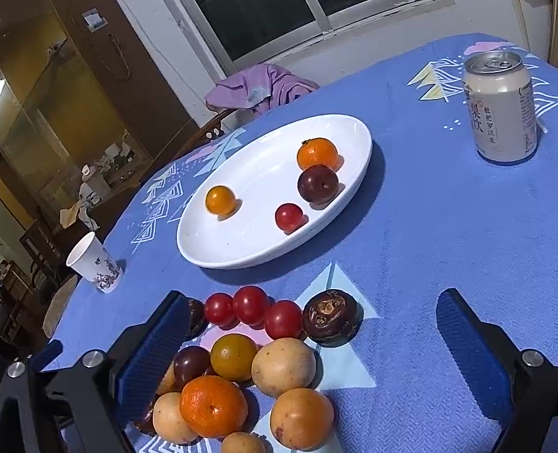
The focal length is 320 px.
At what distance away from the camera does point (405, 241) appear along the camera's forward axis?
241 millimetres

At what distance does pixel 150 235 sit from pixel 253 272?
0.302m

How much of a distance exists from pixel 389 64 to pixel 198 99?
1.228 metres

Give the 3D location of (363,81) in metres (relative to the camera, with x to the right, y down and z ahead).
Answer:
(0.147, -0.260, 0.507)

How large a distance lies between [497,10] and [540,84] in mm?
1156

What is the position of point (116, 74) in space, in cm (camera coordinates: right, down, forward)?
(-73.5, -64.4, 113.4)

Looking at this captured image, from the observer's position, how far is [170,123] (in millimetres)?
1435

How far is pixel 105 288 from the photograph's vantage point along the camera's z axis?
45.9 centimetres

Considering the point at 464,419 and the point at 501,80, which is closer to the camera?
the point at 464,419

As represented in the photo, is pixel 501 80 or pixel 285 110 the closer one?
pixel 501 80

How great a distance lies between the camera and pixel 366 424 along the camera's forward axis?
15.7 cm

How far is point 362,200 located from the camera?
0.302 metres

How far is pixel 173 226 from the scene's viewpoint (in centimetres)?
49.5

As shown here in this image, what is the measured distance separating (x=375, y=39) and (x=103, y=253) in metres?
1.291

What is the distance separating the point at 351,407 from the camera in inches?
6.67

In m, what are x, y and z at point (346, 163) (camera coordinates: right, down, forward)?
(0.077, -0.071, 0.348)

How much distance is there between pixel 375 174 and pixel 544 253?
19.5cm

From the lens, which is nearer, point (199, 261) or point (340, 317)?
point (340, 317)

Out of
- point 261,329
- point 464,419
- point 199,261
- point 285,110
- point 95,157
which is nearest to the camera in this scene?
point 464,419

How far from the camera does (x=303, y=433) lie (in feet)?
0.498

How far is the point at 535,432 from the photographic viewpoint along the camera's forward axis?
0.038m

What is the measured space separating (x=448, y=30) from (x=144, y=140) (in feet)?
4.648

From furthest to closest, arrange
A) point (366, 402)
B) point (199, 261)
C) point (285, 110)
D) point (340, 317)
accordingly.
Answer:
point (285, 110), point (199, 261), point (340, 317), point (366, 402)
